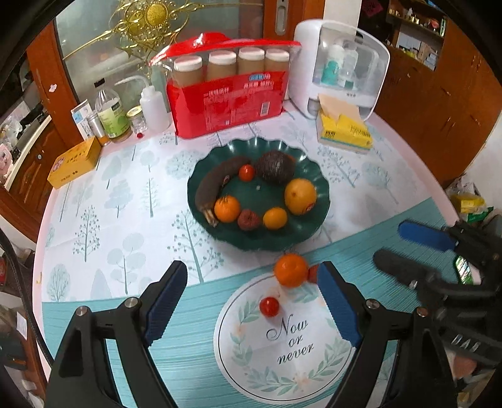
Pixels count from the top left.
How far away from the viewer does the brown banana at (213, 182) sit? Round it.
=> 12 inches
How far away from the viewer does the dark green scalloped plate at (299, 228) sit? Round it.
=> 11 inches
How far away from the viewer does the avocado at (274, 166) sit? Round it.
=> 12 inches
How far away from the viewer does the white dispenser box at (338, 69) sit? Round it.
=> 15 inches
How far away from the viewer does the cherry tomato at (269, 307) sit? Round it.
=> 9 inches
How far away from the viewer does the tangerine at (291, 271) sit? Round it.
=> 9 inches
